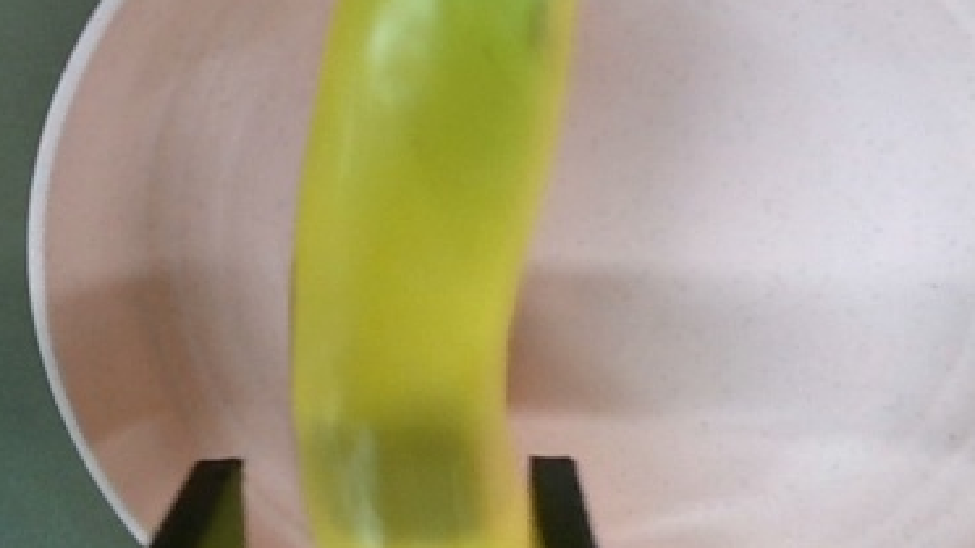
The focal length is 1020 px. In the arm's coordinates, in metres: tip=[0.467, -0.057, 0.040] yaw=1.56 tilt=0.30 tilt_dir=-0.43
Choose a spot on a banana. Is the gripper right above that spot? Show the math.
Banana: at (428, 192)
Spot straight below the gripper: (382, 509)
Offset right in the picture ≈ 0.008 m
Offset up in the picture ≈ 0.054 m
Picture right, in the arm's axes = (cos(yaw), sin(yaw)) = (cos(1.56), sin(1.56)) = (0.011, 1.000)
Picture up, in the arm's axes = (-sin(yaw), cos(yaw)) = (-1.000, 0.011)
Move = offset right × picture right + offset up × picture up = 0.008 × (0.011, 1.000) + 0.054 × (-1.000, 0.011) = (-0.054, 0.009) m
Target = tip + move = (0.467, -0.057) + (-0.054, 0.009) = (0.413, -0.048) m
Length of the move = √((-0.054)² + 0.009²) = 0.055 m
Lined up (within 0.02 m)? 0.055 ≥ 0.02, so no
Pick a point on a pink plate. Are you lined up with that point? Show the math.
Pink plate: at (866, 192)
Spot straight below the gripper: (382, 509)
Offset right in the picture ≈ 0.081 m
Offset up in the picture ≈ 0.041 m
Picture right, in the arm's axes = (cos(yaw), sin(yaw)) = (cos(1.56), sin(1.56)) = (0.011, 1.000)
Picture up, in the arm's axes = (-sin(yaw), cos(yaw)) = (-1.000, 0.011)
Move = offset right × picture right + offset up × picture up = 0.081 × (0.011, 1.000) + 0.041 × (-1.000, 0.011) = (-0.040, 0.081) m
Target = tip + move = (0.467, -0.057) + (-0.040, 0.081) = (0.427, 0.024) m
Length of the move = √((-0.040)² + 0.081²) = 0.090 m
Lined up (within 0.02 m)? 0.090 ≥ 0.02, so no
